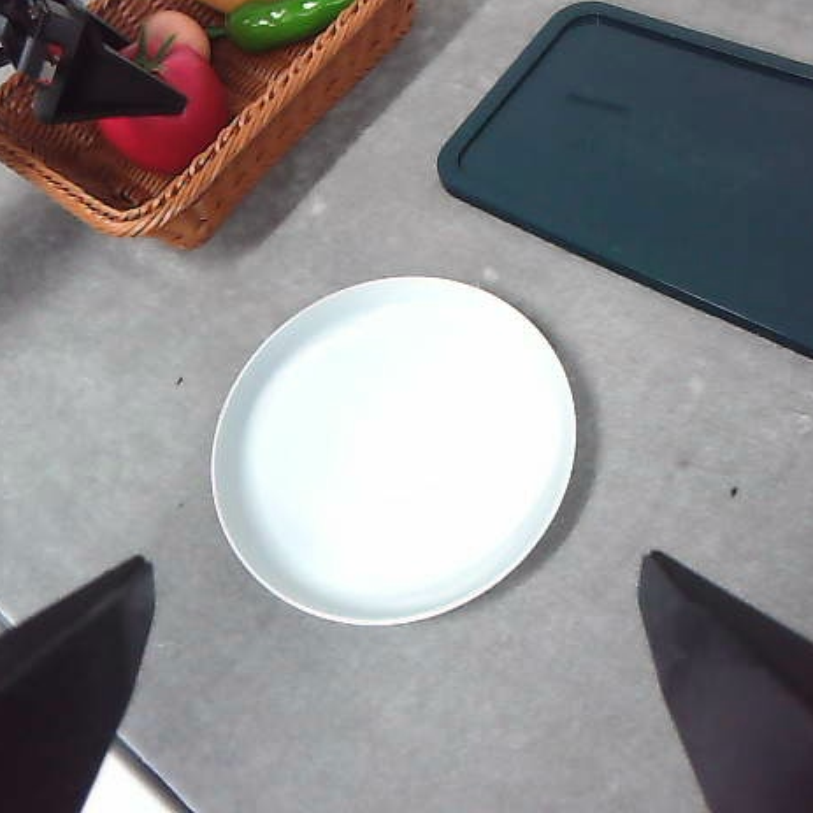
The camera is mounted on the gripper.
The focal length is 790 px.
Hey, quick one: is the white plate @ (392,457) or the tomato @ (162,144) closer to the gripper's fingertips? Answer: white plate
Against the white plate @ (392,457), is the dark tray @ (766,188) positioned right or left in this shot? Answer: right
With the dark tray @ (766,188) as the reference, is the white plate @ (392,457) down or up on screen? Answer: down
